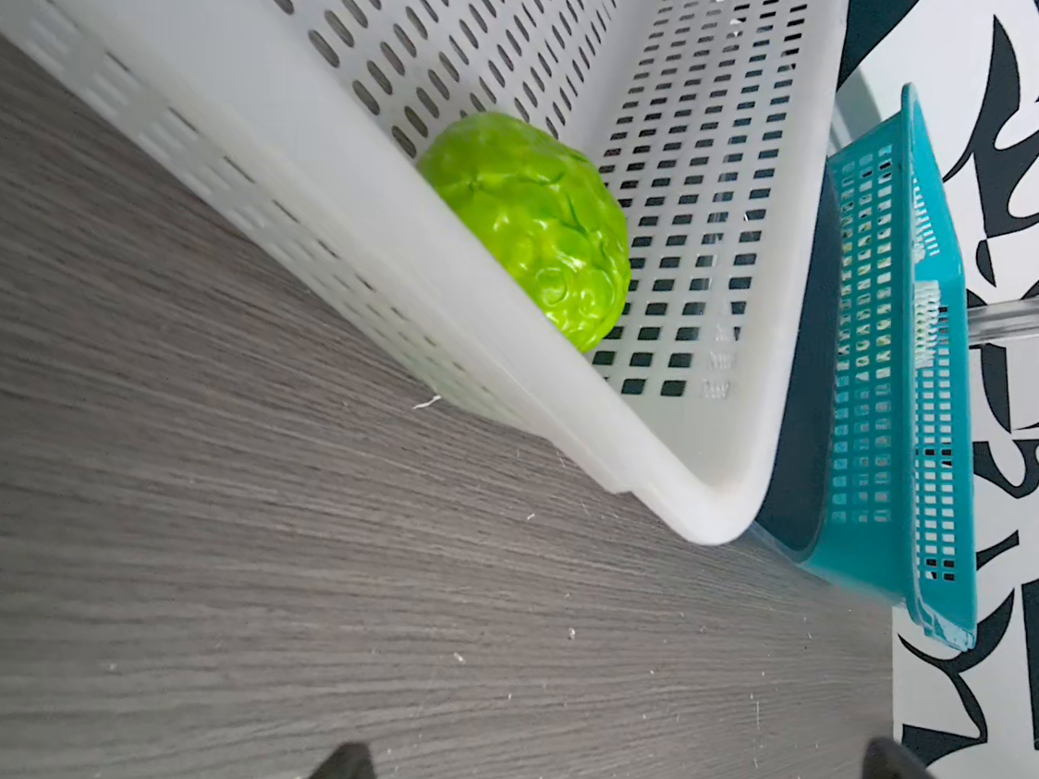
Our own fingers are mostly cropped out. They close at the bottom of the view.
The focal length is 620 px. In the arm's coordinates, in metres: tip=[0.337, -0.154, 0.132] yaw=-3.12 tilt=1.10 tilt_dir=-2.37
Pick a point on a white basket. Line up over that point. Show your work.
White basket: at (664, 480)
Going straight down, the gripper lands at: (246, 687)
Error right in the picture ≈ 0.032 m
Error up in the picture ≈ 0.046 m
Picture right, in the arm's axes = (cos(yaw), sin(yaw)) = (cos(-3.12), sin(-3.12)) = (-1.000, -0.022)
Picture up, in the arm's axes = (-sin(yaw), cos(yaw)) = (0.022, -1.000)
Move = error right × picture right + error up × picture up = 0.032 × (-1.000, -0.022) + 0.046 × (0.022, -1.000) = (-0.031, -0.047) m
New position = tip + move = (0.337, -0.154) + (-0.031, -0.047) = (0.306, -0.201) m
Length of the move = √((-0.031)² + (-0.047)²) = 0.056 m
Lined up before the move (within 0.02 m)? 0.056 ≥ 0.02, so no
